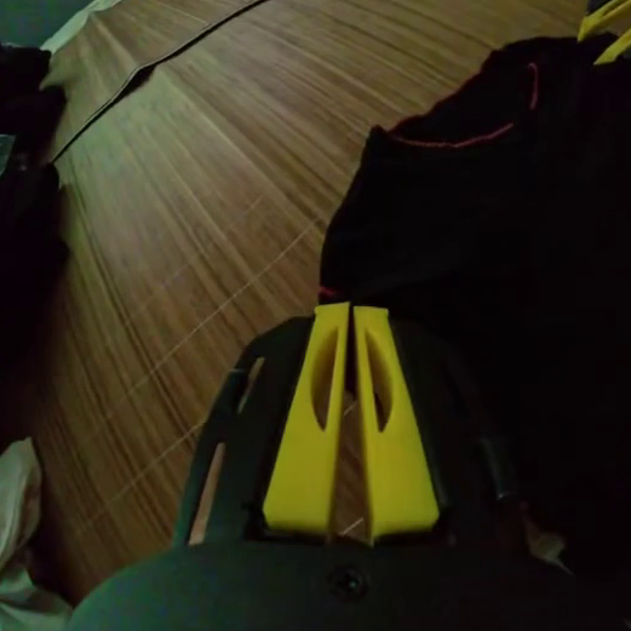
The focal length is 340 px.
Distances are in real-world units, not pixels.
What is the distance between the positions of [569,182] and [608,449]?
0.242 metres

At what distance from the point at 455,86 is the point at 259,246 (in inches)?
11.24

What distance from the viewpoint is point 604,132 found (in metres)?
0.249

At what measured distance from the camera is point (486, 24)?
0.332 m

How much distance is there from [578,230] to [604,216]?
0.125 ft

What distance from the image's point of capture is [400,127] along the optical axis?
0.985 ft

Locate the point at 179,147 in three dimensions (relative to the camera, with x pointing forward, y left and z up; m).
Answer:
(0.381, 0.173, 0.208)

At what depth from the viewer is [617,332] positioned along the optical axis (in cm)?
20.9

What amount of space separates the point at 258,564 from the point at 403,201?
0.949ft

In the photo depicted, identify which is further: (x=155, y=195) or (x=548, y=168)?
(x=155, y=195)

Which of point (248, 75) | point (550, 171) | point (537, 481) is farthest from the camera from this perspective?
point (248, 75)

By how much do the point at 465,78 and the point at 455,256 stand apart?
24.1 centimetres

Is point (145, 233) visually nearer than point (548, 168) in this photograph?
No

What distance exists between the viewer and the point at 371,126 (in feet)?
1.060

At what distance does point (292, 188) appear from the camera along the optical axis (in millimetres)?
323

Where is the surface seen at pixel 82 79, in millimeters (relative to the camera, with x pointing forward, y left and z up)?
(525, 506, 494)

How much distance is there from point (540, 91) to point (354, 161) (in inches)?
9.45

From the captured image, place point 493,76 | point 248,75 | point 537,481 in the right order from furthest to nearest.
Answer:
point 248,75 > point 493,76 > point 537,481

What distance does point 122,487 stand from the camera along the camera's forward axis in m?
0.288

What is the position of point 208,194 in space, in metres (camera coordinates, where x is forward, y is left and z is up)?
(0.347, 0.117, 0.130)

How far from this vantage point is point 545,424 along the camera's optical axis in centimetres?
20.9

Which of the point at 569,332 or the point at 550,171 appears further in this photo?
the point at 550,171

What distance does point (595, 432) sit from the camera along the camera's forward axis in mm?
196
